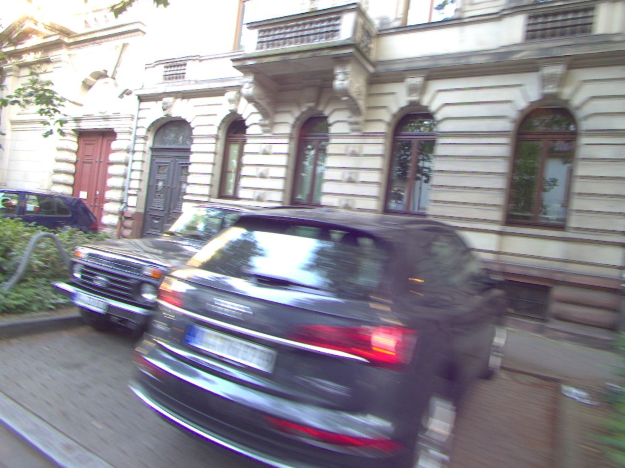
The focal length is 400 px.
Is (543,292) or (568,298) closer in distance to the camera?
(568,298)

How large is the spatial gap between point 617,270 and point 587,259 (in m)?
0.47

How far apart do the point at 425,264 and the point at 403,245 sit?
335 mm

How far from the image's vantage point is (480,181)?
24.1 ft

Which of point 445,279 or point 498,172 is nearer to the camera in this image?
point 445,279

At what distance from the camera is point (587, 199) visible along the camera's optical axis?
21.1ft

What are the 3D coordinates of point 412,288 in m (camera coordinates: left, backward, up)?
(-0.53, -2.06, -0.28)

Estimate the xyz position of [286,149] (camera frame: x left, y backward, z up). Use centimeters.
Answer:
(62, -989, 200)

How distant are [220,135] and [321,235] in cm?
989

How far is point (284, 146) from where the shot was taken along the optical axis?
9941 mm

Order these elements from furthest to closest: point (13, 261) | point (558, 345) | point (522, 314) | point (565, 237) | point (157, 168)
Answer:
point (157, 168)
point (522, 314)
point (565, 237)
point (558, 345)
point (13, 261)

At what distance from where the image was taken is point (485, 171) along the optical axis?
288 inches

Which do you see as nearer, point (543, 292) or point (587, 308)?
point (587, 308)

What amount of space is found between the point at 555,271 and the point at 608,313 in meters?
0.99

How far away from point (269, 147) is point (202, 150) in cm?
242

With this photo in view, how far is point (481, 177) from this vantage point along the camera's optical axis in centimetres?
739

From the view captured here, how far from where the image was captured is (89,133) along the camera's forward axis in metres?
15.2

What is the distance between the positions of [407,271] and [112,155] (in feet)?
44.8

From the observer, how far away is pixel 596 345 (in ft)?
19.9

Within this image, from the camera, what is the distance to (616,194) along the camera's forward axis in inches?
243

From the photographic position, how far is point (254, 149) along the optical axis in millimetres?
10442

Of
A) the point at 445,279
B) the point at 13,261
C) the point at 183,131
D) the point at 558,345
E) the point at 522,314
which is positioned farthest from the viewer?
the point at 183,131

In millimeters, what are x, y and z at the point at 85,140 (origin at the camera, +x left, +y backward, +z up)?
(8270, -15257, 3288)
